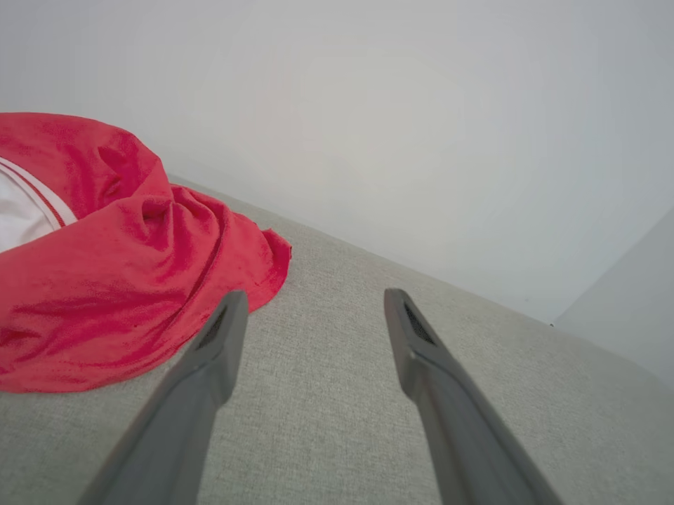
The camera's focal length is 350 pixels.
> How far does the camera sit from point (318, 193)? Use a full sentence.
The z-distance from the camera to point (318, 193) is 57.8 centimetres.
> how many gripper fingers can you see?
there are two gripper fingers in view.
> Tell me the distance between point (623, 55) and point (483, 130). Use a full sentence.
The distance separating point (623, 55) and point (483, 130) is roughly 22.5 centimetres.
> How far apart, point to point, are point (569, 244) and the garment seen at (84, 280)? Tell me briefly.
Straight-line distance, point (569, 244) to the garment seen at (84, 280): 79.7 centimetres.
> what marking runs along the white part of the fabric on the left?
a thin red stripe
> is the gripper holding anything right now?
no, there's nothing between its fingers.
